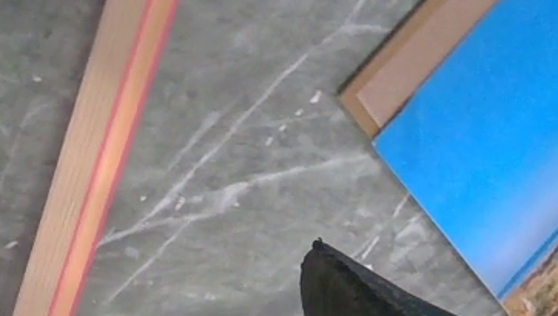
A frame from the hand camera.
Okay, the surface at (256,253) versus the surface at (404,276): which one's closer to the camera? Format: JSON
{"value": "surface at (256,253)"}
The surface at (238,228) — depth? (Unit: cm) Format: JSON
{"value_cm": 34.0}
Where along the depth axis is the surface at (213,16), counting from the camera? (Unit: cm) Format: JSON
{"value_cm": 27.9}
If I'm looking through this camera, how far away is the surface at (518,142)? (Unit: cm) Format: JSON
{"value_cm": 42.5}
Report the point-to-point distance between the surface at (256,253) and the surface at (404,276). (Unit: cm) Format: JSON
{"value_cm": 12.1}
